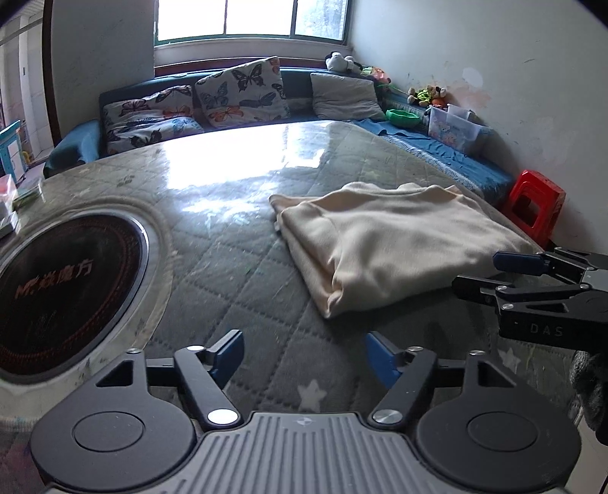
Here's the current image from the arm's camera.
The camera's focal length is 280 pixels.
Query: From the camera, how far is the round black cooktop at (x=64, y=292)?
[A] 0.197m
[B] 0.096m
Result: [A]
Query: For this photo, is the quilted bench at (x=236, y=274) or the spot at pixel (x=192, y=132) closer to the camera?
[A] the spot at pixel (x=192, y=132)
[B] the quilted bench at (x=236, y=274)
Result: [B]
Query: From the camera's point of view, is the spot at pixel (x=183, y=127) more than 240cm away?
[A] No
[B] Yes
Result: [A]
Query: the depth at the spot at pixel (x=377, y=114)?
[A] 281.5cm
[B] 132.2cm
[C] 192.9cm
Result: [C]
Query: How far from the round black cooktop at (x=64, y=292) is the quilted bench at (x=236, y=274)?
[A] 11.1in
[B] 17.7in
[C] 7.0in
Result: [C]
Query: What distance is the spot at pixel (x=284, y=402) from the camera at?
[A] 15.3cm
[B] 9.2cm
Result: [A]
